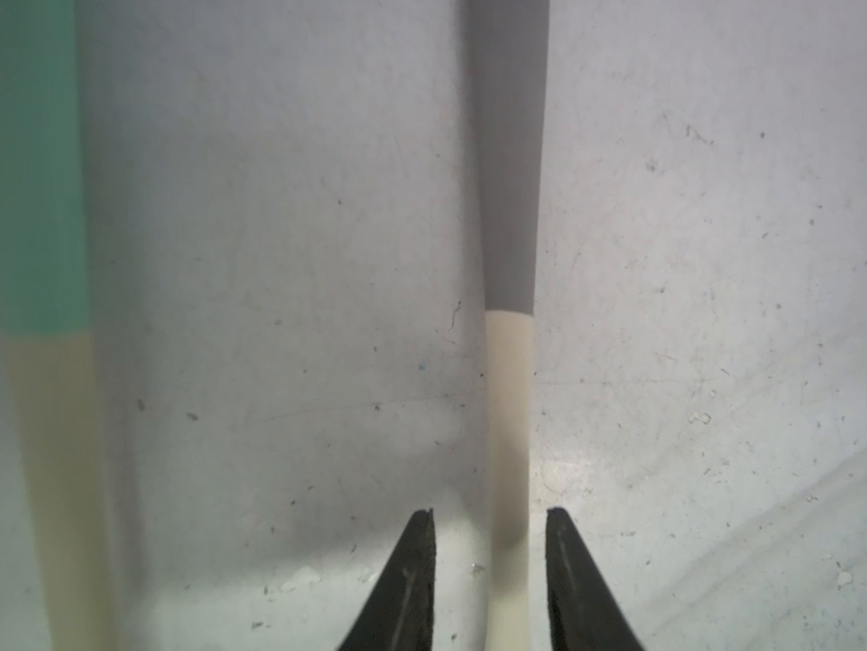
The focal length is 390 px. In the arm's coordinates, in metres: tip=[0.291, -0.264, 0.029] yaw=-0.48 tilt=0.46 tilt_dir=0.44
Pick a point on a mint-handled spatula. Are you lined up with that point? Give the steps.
Mint-handled spatula: pixel (24, 196)
Going straight down, the gripper lands at: (472, 494)
Error right in the image: about -0.085 m
Error up in the image: about 0.072 m
Image right, in the arm's axes = (cos(yaw), sin(yaw)) = (cos(-0.48), sin(-0.48)) = (0.887, -0.462)
Image up, in the arm's axes = (-sin(yaw), cos(yaw)) = (0.462, 0.887)
Move = error right * image right + error up * image up = -0.085 * (0.887, -0.462) + 0.072 * (0.462, 0.887) = (-0.042, 0.103) m
Target = tip + move = (0.291, -0.264) + (-0.042, 0.103) = (0.249, -0.161) m
Distance to move = sqrt((-0.042)^2 + 0.103^2) = 0.111 m
Lined up (within 0.02 m)? 0.111 >= 0.02, so no
